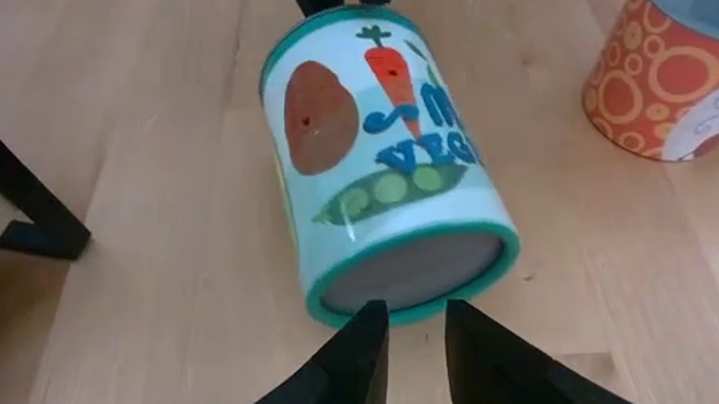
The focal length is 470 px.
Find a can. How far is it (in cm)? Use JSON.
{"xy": [406, 235], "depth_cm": 10.8}
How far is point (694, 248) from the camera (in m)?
0.18
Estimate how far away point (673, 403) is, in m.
0.15
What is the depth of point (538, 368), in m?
0.07
